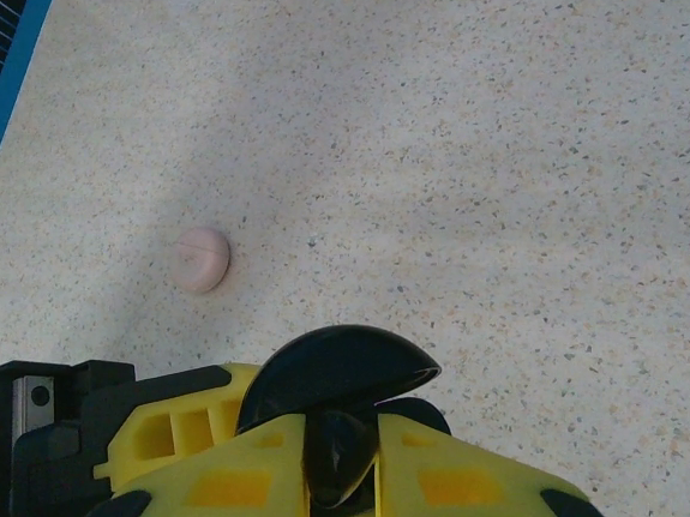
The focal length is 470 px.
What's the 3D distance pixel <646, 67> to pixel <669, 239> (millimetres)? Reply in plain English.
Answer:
Measured point to point, pixel <646, 67> and pixel <669, 239> are 99 mm apart.
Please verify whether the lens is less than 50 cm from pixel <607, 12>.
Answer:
yes
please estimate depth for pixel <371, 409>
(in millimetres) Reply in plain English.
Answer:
The estimated depth of pixel <371, 409> from the camera is 107 mm.
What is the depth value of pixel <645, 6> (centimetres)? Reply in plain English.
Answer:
Measured from the camera, pixel <645, 6> is 26.9 cm away.
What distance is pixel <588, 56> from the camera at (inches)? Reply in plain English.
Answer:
Relative to the camera, pixel <588, 56> sits at a depth of 10.8 in.
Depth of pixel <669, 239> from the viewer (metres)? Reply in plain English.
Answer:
From where the picture was taken, pixel <669, 239> is about 0.231 m away.
